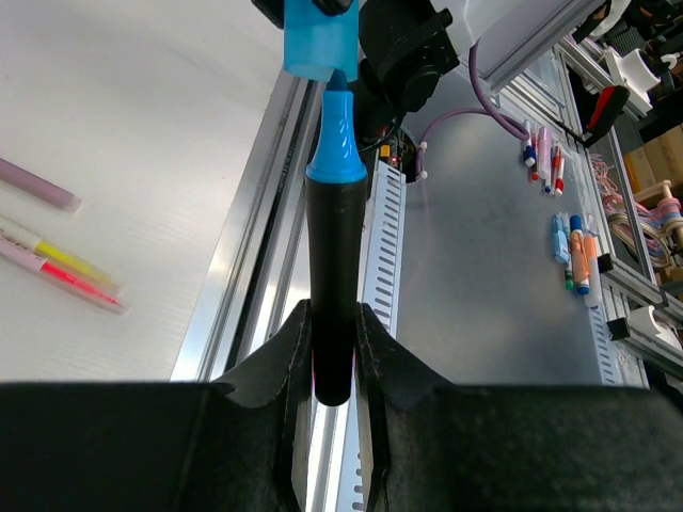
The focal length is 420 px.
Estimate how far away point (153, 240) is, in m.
0.29
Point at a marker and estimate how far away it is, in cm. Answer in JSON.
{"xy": [13, 251], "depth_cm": 24.1}
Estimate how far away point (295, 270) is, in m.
0.35
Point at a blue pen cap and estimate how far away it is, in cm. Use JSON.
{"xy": [321, 42], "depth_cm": 9.7}
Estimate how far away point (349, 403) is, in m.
0.32
